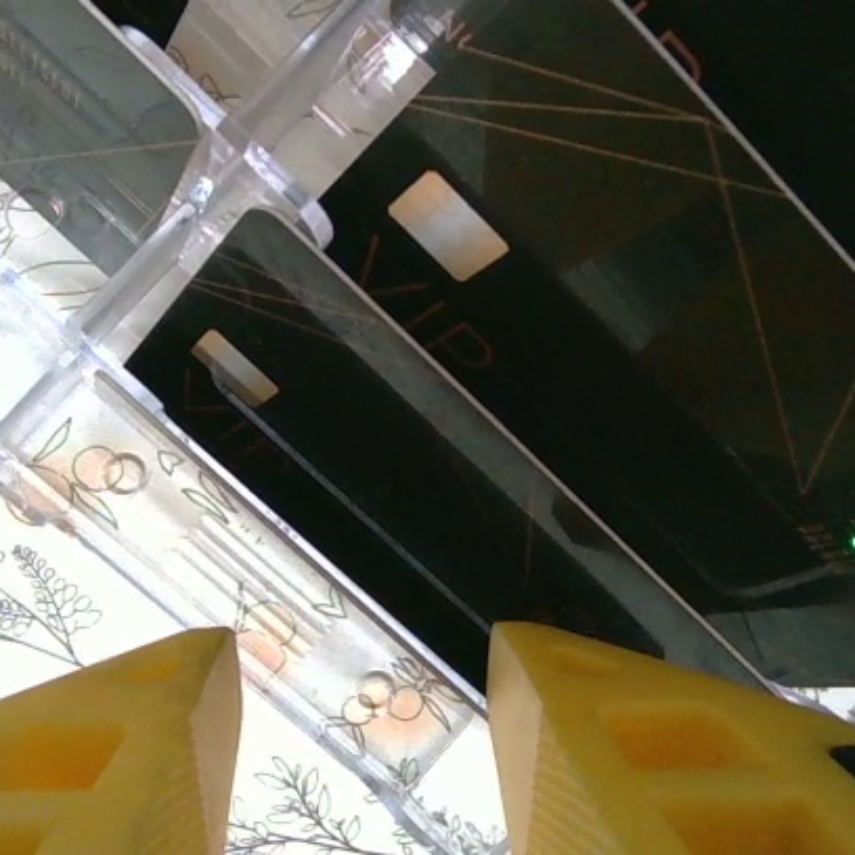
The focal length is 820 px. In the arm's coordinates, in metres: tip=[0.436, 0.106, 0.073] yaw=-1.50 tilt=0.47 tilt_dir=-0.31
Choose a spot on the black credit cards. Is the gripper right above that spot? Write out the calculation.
Black credit cards: at (623, 269)
Where the gripper would land: (304, 547)
Gap right in the picture: about 0.020 m
Gap up in the picture: about 0.043 m
Picture right, in the arm's axes = (cos(yaw), sin(yaw)) = (cos(-1.50), sin(-1.50)) = (0.071, -0.997)
Picture up, in the arm's axes = (-sin(yaw), cos(yaw)) = (0.997, 0.071)
Move = gap right * picture right + gap up * picture up = 0.020 * (0.071, -0.997) + 0.043 * (0.997, 0.071) = (0.044, -0.017) m
Target = tip + move = (0.436, 0.106) + (0.044, -0.017) = (0.480, 0.089) m
Length of the move = sqrt(0.044^2 + (-0.017)^2) = 0.047 m
Lined up (within 0.02 m)? 0.047 >= 0.02, so no
